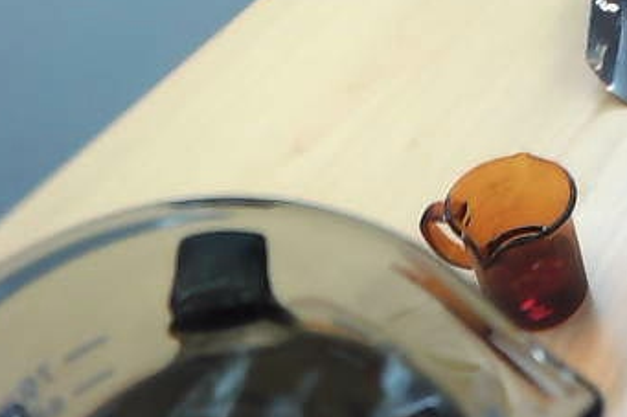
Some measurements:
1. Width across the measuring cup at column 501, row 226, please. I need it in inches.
Close to 3.1 in.
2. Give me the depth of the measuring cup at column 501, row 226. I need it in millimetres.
Roughly 375 mm from the viewpoint.
